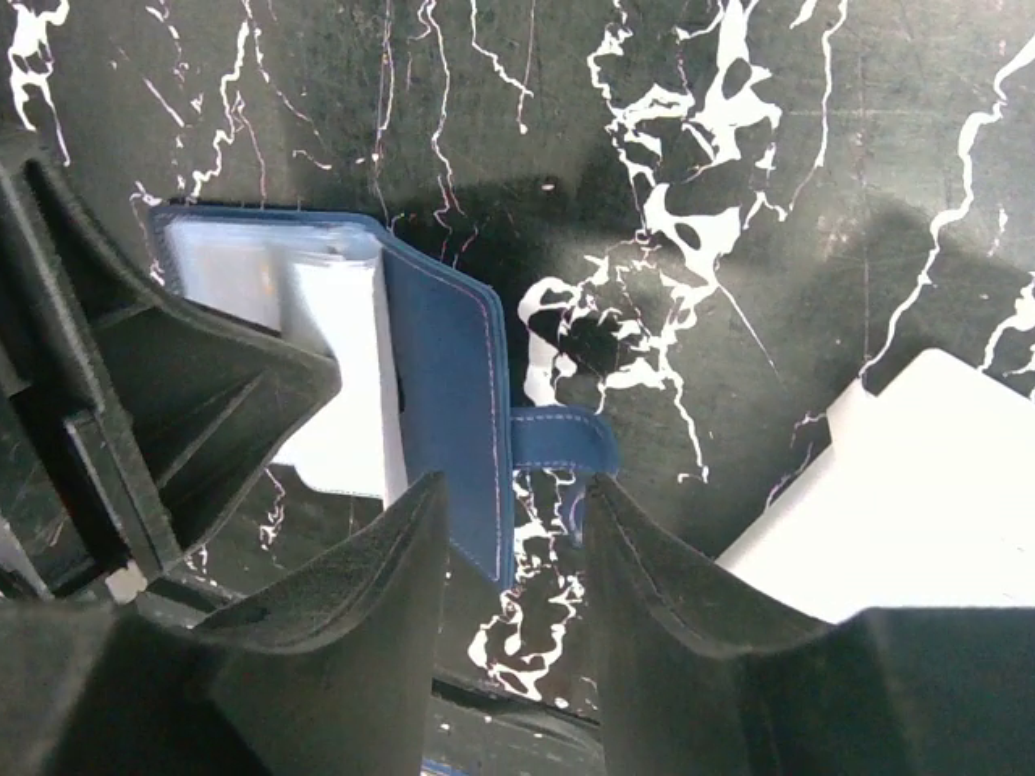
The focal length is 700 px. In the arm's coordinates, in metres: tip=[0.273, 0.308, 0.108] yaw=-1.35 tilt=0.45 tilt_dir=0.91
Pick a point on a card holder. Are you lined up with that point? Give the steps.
Card holder: pixel (476, 437)
Where the gripper would land: (593, 318)
Gap right in the image ≈ -0.024 m
Gap up in the image ≈ -0.020 m
Image right, in the arm's axes = (cos(yaw), sin(yaw)) = (cos(-1.35), sin(-1.35)) = (0.219, -0.976)
Image up, in the arm's axes = (-sin(yaw), cos(yaw)) = (0.976, 0.219)
Move = gap right × image right + gap up × image up = -0.024 × (0.219, -0.976) + (-0.020) × (0.976, 0.219) = (-0.025, 0.019) m
Target = tip + move = (0.273, 0.308) + (-0.025, 0.019) = (0.248, 0.327) m
Length of the move = √((-0.025)² + 0.019²) = 0.031 m
Lined up (within 0.02 m)? 0.031 ≥ 0.02, so no
